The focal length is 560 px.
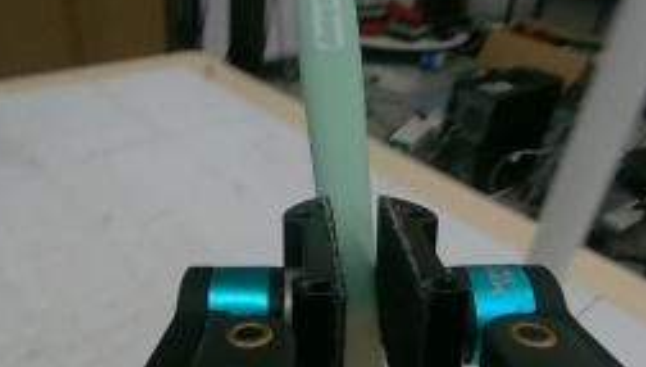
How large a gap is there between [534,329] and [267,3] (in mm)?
1523

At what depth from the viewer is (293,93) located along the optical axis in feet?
8.66

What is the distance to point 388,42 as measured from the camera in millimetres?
2982

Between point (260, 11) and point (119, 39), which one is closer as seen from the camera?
point (260, 11)

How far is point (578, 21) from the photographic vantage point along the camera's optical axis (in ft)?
10.28

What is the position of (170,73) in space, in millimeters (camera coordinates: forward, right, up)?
(741, -202, 145)

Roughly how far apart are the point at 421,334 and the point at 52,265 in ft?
1.21

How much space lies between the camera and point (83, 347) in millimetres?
318

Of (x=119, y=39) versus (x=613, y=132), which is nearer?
(x=613, y=132)

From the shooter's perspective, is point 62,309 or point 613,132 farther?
point 62,309

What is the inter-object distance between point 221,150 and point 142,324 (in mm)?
255

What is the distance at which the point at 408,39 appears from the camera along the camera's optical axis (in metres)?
3.04

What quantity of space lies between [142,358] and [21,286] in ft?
0.36

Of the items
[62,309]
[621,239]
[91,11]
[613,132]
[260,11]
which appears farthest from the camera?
[91,11]

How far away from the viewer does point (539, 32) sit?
9.247 ft

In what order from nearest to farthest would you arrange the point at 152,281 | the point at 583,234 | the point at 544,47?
the point at 583,234 < the point at 152,281 < the point at 544,47

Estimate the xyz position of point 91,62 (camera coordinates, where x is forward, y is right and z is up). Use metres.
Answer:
(1.911, -0.798, 0.413)

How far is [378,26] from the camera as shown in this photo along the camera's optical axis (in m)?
3.06

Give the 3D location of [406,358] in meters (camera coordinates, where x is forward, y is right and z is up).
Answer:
(0.081, 0.012, -0.026)

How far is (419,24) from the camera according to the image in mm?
3083

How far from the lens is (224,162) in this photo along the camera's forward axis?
1.766ft

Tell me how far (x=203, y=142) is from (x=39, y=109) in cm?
19.8

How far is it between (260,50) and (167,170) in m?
1.08
